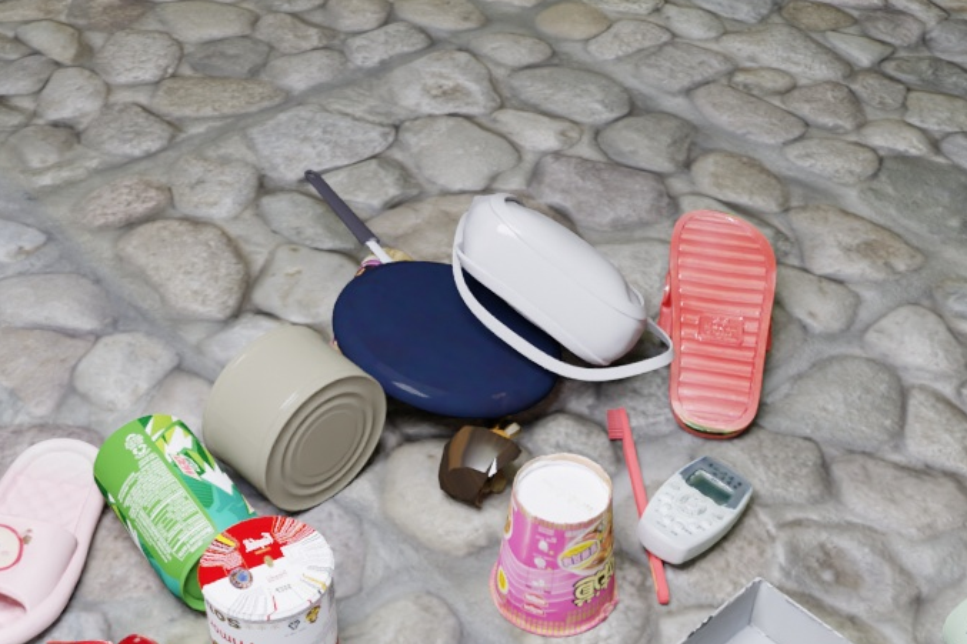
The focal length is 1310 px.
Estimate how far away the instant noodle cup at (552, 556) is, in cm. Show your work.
Opposite edges: (553, 453), (552, 637)
Physical size ≈ 13.4 cm
Size in pixels = sqrt((553 - 552)^2 + (637 - 453)^2) = 184 px
Depth = focal length * physical size / size in pixels = 1310 * 13.4 / 184 = 95.4 cm
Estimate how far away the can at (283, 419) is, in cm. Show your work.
Opposite edges: (227, 363), (357, 475)
Physical size ≈ 13.4 cm
Size in pixels = sqrt((357 - 227)^2 + (475 - 363)^2) = 172 px
Depth = focal length * physical size / size in pixels = 1310 * 13.4 / 172 = 102.1 cm
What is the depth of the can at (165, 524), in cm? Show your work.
Opposite edges: (96, 457), (204, 608)
Physical size ≈ 13.8 cm
Size in pixels = sqrt((204 - 96)^2 + (608 - 457)^2) = 186 px
Depth = focal length * physical size / size in pixels = 1310 * 13.8 / 186 = 97.2 cm
